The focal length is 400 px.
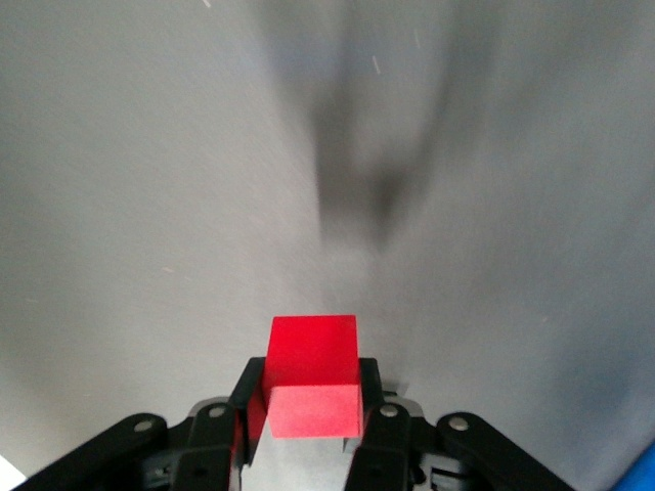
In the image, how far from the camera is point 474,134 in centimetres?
17.0

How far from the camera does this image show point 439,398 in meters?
0.292

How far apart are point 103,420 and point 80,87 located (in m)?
0.303

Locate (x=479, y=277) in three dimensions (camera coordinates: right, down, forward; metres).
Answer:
(0.082, 0.017, 0.218)

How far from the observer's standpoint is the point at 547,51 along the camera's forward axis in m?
0.148

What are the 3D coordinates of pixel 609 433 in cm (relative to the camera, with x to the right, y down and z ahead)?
(21.7, 14.5, 30.5)

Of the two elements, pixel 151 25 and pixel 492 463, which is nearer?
pixel 492 463

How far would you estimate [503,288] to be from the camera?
222mm

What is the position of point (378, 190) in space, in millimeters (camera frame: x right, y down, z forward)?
(23, -27, 189)

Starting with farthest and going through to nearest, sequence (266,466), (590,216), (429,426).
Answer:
(266,466), (590,216), (429,426)

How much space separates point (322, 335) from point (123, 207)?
0.423 ft

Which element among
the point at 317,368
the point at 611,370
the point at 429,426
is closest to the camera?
the point at 429,426

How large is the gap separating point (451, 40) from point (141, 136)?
0.456 ft

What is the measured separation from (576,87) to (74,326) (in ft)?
1.047

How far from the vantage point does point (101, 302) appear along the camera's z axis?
9.93 inches

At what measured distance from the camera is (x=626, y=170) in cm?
17.4

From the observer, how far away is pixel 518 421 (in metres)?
0.304

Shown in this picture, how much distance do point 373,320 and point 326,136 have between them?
0.395ft

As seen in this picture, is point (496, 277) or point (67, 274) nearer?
point (496, 277)

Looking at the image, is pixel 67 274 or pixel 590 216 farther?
pixel 67 274

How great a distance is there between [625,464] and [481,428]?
336mm

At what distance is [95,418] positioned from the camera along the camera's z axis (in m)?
0.349

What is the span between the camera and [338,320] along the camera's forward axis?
16.1 cm
